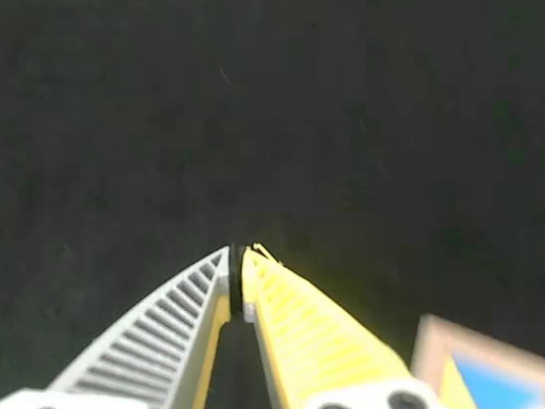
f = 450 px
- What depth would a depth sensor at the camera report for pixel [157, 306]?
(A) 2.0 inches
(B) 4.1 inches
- (B)
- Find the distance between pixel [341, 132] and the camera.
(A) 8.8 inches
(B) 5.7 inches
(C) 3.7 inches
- (A)
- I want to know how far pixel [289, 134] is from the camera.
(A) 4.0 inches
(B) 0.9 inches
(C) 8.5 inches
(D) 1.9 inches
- (C)
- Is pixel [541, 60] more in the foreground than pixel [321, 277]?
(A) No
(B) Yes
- (A)
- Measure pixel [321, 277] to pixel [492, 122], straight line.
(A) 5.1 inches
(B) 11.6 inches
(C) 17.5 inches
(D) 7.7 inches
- (A)
